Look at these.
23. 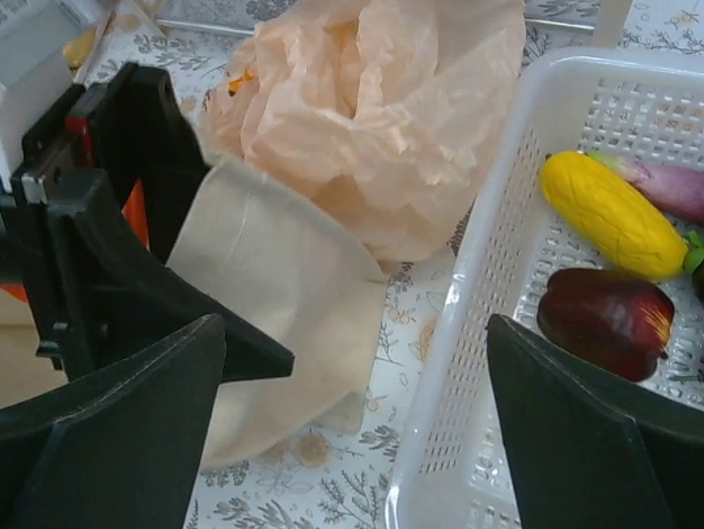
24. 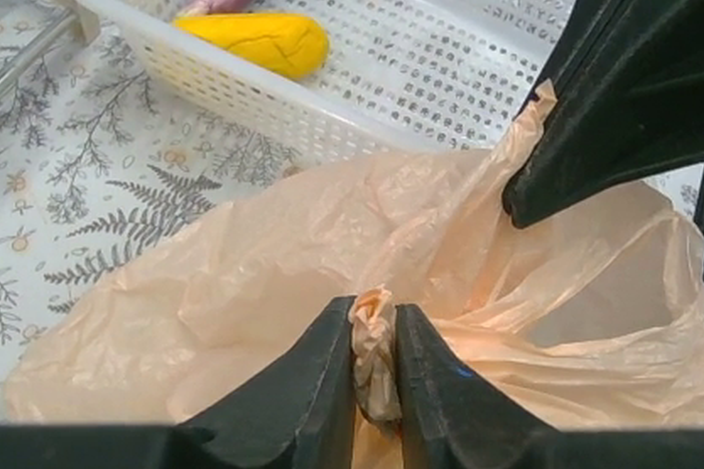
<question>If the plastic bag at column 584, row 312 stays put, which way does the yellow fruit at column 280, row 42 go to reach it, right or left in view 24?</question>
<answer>right</answer>
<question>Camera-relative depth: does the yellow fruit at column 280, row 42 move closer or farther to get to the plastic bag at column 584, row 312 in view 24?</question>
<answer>closer</answer>
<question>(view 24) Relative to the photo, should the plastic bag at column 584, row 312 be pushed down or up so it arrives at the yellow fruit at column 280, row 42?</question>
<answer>up</answer>
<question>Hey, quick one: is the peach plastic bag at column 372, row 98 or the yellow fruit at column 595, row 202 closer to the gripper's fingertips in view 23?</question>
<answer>peach plastic bag</answer>
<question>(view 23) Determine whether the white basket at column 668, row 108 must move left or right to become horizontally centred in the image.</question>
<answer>left</answer>
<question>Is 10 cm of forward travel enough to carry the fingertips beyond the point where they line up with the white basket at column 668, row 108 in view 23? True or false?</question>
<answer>false</answer>
